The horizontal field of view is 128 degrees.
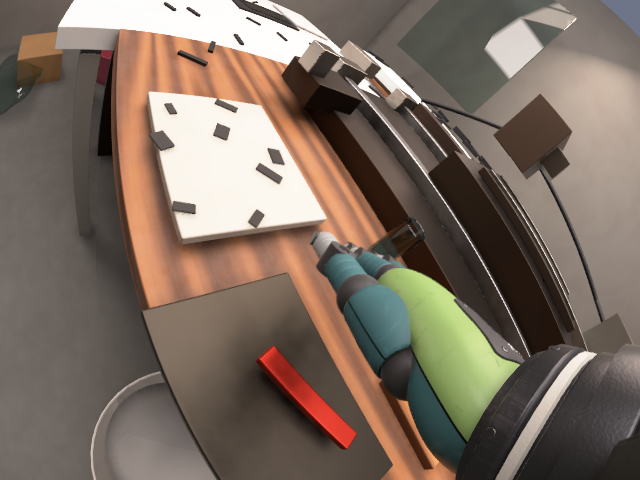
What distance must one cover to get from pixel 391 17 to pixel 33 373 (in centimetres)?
359.5

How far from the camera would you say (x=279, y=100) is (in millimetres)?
496

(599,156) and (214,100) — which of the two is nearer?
(214,100)

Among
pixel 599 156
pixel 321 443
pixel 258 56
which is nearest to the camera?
pixel 321 443

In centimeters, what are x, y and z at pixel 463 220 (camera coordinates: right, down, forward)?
(25.8, -3.5, 47.0)

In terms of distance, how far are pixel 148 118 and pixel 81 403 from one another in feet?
2.730

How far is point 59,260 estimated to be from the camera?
0.690 m

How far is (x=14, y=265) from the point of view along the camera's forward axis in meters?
0.560

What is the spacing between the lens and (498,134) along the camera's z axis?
1.408 ft

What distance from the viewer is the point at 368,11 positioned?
2.105 m

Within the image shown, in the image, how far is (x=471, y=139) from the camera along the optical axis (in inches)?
81.44

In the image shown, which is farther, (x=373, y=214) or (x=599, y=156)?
(x=599, y=156)

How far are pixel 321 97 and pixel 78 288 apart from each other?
93.3 centimetres

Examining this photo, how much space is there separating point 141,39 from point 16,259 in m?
0.853

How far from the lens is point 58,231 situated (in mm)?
727

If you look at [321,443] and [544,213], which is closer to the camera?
[321,443]

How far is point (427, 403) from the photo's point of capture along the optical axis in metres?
0.069

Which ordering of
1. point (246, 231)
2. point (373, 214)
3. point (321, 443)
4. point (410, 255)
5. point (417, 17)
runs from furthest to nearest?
point (417, 17), point (373, 214), point (410, 255), point (246, 231), point (321, 443)

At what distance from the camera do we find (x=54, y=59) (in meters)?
0.833

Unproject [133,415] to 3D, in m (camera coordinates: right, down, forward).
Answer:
(-0.554, 0.522, 0.609)

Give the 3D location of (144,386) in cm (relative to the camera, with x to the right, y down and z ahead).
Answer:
(-52.4, 43.7, 66.3)

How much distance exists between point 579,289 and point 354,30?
3073 mm

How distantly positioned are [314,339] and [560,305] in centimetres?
46.6
